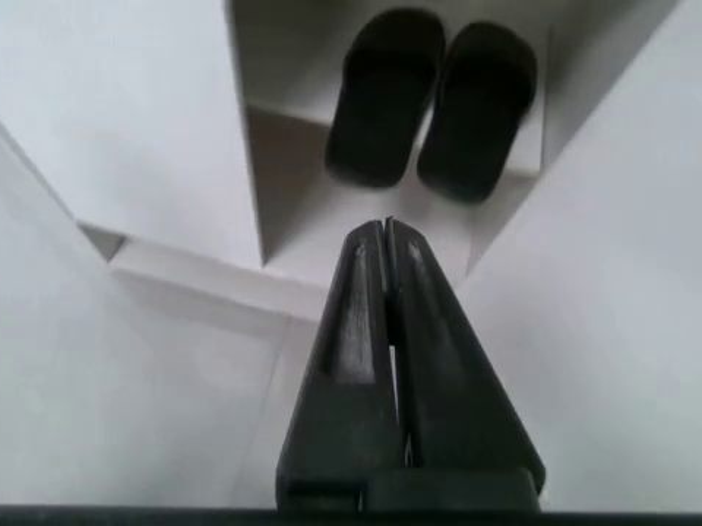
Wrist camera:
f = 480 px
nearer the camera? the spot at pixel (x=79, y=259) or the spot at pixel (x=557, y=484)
the spot at pixel (x=557, y=484)
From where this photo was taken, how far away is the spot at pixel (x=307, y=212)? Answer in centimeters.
61.2 centimetres
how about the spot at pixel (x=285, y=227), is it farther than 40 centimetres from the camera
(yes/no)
yes
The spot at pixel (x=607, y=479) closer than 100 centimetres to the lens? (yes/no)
yes
